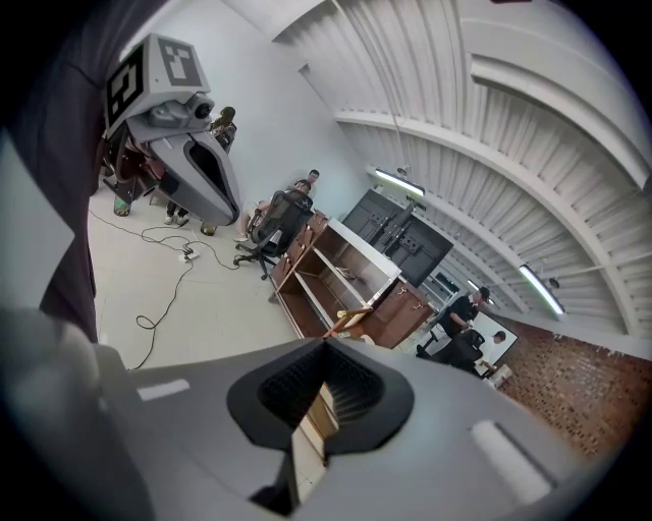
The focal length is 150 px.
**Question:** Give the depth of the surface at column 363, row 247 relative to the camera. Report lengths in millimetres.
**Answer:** 1063 millimetres from the camera.

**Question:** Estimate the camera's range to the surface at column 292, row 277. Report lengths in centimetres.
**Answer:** Roughly 149.6 centimetres.

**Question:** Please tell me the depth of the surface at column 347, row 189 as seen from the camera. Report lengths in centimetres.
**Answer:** 384.9 centimetres or so.

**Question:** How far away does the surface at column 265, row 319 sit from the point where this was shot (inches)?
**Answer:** It's about 53.5 inches away.

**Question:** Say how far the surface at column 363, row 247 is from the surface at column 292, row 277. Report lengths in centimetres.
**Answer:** roughly 77.5 centimetres

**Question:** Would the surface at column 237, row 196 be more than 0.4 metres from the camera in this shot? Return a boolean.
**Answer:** False

